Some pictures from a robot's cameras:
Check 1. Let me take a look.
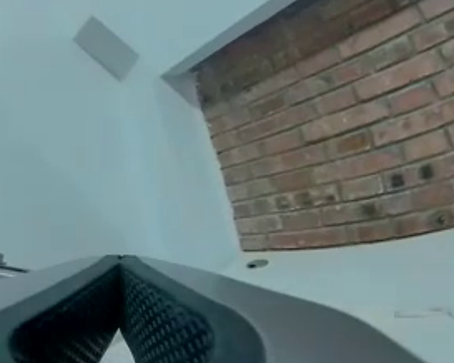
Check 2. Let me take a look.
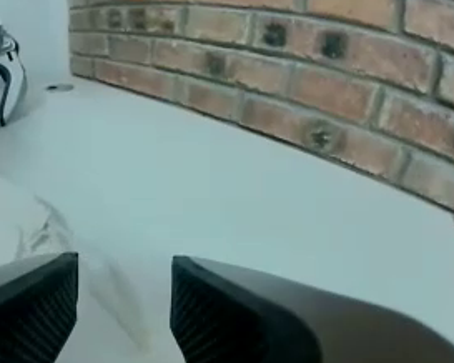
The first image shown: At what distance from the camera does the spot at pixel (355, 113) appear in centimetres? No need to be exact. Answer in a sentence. Its depth is about 66 centimeters.
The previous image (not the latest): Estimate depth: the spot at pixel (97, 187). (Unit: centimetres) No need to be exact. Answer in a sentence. It's about 66 centimeters away.
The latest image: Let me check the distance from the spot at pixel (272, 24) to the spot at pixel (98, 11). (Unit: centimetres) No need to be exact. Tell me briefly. roughly 36 centimeters
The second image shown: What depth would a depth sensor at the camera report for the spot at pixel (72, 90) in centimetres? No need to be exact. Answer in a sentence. Its depth is about 42 centimeters.
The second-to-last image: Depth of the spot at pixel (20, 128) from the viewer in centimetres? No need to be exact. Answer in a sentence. The depth is 49 centimeters.
